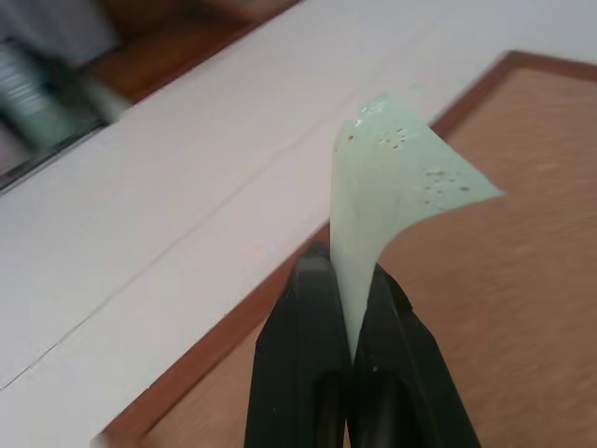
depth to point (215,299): 9.0 inches
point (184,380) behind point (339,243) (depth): 4.2 inches
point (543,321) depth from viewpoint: 6.7 inches
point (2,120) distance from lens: 14.1 inches
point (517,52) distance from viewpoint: 12.9 inches
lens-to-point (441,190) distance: 2.5 inches
